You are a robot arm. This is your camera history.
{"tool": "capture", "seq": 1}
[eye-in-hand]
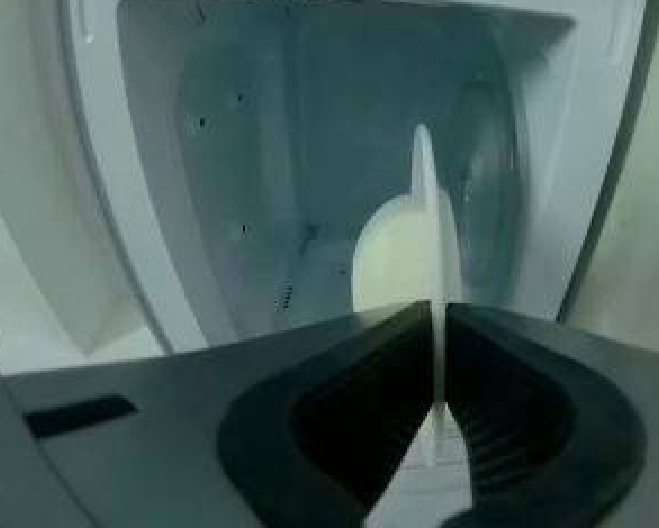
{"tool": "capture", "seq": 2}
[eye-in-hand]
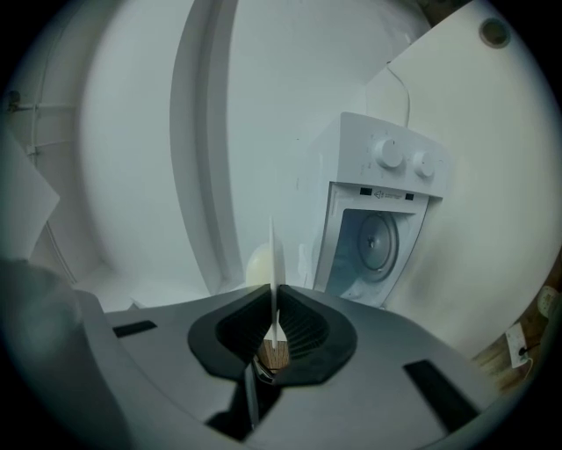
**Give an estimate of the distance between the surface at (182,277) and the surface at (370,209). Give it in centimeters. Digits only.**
86.8

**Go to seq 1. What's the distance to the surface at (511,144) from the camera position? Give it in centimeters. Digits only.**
15.2

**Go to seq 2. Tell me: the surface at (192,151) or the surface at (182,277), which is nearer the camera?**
surface at (192,151)

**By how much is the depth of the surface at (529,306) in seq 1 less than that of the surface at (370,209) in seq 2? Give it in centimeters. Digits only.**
3.4

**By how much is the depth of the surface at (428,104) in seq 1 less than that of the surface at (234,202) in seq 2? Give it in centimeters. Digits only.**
25.5

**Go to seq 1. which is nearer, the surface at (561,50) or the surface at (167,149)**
surface at (561,50)

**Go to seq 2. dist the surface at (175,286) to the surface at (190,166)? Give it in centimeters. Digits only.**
71.7

